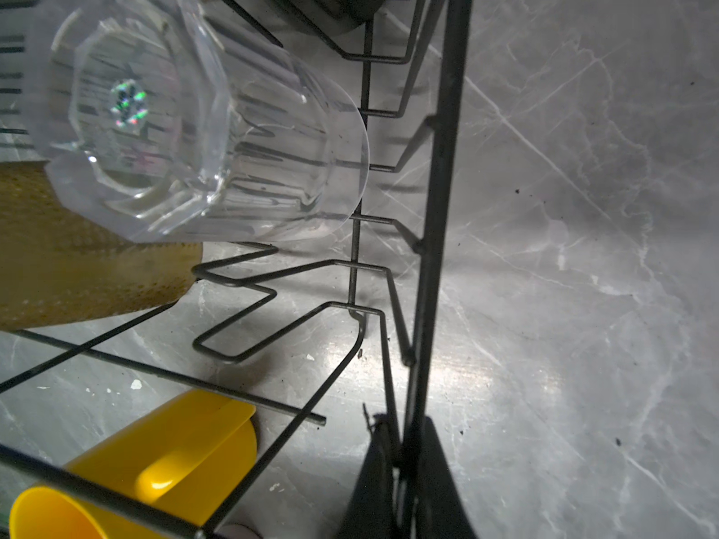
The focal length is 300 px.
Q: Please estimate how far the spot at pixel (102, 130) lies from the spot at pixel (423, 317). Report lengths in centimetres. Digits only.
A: 9.7
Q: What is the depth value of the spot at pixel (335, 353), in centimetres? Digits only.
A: 21.5
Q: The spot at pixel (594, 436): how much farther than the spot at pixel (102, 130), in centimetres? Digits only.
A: 6.9
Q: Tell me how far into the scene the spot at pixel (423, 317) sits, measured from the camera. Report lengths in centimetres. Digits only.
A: 7.0
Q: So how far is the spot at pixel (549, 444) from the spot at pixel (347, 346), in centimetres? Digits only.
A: 13.7
